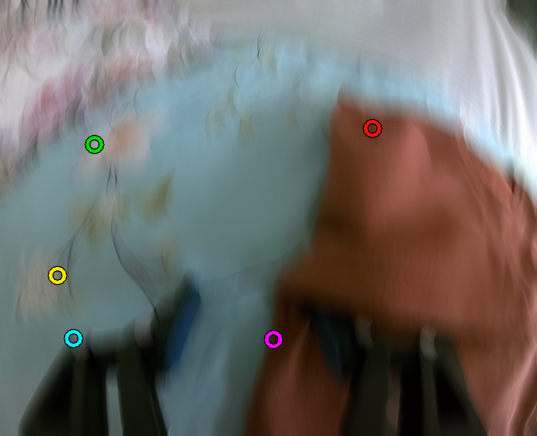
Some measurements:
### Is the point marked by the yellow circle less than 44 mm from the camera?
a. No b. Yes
a

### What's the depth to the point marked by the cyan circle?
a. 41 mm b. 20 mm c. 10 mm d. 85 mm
d

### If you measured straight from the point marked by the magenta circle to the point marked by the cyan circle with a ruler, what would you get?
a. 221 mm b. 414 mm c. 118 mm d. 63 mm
c

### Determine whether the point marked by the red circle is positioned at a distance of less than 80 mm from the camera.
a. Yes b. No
b

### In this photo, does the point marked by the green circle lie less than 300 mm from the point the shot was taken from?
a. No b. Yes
b

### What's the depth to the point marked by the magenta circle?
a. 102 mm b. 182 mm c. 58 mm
a

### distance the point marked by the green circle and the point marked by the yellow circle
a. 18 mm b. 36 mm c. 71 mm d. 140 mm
d

